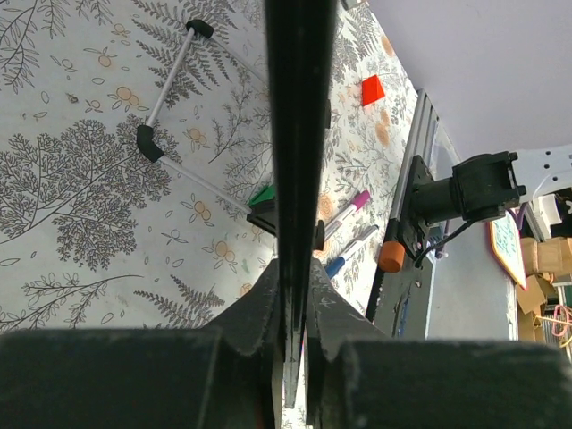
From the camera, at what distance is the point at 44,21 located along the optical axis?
9.61 inches

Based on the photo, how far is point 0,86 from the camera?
0.217m

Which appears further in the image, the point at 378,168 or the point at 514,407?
the point at 378,168

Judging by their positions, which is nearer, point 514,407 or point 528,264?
point 514,407

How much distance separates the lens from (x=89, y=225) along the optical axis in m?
0.234

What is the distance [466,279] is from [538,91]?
15.43 inches

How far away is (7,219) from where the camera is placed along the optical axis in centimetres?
20.4

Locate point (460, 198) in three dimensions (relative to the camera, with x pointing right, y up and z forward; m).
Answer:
(0.246, 0.022, 0.532)

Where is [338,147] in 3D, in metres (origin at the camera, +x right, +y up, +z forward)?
(0.065, 0.082, 0.475)

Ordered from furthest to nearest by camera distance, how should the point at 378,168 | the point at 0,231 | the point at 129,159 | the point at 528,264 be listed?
the point at 528,264
the point at 378,168
the point at 129,159
the point at 0,231

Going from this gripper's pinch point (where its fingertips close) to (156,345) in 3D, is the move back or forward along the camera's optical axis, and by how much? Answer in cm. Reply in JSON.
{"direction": "back", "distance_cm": 11.5}

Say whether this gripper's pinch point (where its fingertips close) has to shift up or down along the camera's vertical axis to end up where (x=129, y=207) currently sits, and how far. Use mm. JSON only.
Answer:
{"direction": "up", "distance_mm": 25}

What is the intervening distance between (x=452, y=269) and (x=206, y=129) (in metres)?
0.522

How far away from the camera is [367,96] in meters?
0.558

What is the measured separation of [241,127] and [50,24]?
0.519 feet

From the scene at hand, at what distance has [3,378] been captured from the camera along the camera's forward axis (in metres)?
0.033

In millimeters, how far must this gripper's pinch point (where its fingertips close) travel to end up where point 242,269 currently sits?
172

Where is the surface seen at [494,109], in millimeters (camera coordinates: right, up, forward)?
(432, 217, 777)

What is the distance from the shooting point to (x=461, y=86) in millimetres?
766

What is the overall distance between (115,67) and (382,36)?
552 millimetres

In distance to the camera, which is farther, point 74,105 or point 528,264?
point 528,264

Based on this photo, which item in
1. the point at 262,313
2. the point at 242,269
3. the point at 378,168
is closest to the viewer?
the point at 262,313

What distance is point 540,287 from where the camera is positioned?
300.7cm

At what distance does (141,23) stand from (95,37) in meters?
0.045

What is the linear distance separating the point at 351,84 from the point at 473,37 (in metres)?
0.329

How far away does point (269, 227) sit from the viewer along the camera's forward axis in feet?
1.126

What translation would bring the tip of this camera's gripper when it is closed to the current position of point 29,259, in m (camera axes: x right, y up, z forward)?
(-0.139, -0.004, 0.058)
